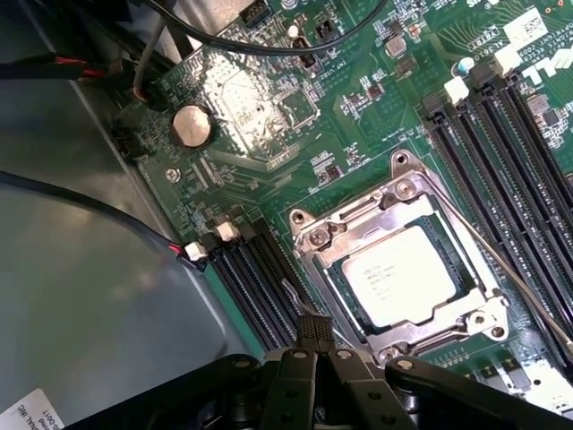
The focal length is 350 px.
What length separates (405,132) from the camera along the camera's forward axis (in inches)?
6.14

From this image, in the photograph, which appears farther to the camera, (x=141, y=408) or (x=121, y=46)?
(x=121, y=46)

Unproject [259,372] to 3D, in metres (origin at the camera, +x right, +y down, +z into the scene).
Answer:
(-0.008, 0.044, 0.100)

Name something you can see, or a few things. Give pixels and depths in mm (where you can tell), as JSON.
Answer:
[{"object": "thin lever wire", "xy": [515, 278]}, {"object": "cpu", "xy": [400, 275], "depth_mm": 160}]

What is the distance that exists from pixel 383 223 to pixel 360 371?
76mm

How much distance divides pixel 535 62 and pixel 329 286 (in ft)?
0.420

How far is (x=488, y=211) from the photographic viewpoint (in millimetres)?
150

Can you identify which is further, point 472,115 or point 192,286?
point 192,286

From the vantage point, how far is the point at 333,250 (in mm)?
165

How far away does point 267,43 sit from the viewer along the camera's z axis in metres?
0.161

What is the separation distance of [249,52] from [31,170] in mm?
93

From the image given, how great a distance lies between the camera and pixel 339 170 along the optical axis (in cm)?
16.5

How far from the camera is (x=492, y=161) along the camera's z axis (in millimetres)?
149

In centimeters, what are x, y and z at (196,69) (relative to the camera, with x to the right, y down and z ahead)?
(-4.3, -7.2, 17.0)

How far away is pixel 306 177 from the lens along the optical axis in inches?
6.65

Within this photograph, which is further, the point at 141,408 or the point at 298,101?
the point at 298,101

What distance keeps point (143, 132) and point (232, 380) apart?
0.456ft

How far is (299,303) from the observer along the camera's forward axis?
178 mm
